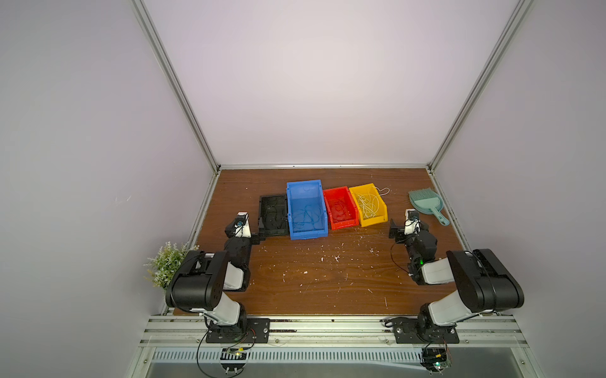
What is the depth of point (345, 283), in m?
0.85
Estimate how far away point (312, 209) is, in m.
1.06
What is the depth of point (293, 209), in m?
1.06
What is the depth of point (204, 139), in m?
1.13
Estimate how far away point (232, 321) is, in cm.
62.5
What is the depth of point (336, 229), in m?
0.98
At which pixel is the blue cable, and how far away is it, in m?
(310, 217), 1.037 m
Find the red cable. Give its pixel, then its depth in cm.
(340, 211), 105.4 cm
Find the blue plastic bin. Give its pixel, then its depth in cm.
(307, 209), 106.5 cm
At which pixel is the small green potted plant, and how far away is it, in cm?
(162, 266), 72.2 cm
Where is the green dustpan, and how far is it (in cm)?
(422, 200), 107.6 cm
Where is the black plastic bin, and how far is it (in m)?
(274, 221), 1.025 m
